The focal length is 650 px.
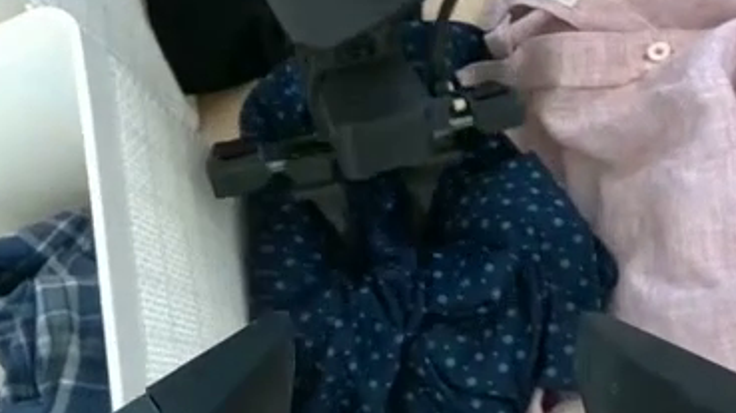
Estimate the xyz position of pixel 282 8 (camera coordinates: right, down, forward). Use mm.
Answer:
(-35, -81, 270)

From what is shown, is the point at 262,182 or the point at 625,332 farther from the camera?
the point at 262,182

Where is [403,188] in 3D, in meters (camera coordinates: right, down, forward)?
(0.022, -0.010, 0.392)

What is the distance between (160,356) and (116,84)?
131 millimetres

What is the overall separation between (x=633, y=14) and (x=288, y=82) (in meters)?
0.22

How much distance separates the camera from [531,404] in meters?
0.34

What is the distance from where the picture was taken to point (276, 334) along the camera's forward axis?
0.319 feet

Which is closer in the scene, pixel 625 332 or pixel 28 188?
pixel 625 332

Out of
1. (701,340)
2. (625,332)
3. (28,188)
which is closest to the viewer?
(625,332)

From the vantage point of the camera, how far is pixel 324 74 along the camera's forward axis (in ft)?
1.04

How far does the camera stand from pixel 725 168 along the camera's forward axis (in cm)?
32.6

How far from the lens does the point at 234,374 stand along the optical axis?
0.08m

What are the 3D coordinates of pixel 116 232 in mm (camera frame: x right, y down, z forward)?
(-104, 11, 269)

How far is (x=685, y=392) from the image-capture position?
74mm

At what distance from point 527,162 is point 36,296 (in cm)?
28.6

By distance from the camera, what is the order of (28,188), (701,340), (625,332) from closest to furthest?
(625,332) < (701,340) < (28,188)

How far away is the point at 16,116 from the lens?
13.88 inches

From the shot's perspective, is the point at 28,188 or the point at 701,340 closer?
the point at 701,340

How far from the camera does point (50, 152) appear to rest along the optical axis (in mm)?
394

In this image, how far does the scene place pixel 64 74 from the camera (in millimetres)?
325

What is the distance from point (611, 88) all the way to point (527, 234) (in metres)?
0.11

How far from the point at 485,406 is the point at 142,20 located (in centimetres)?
35.4

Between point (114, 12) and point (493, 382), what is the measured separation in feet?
1.10
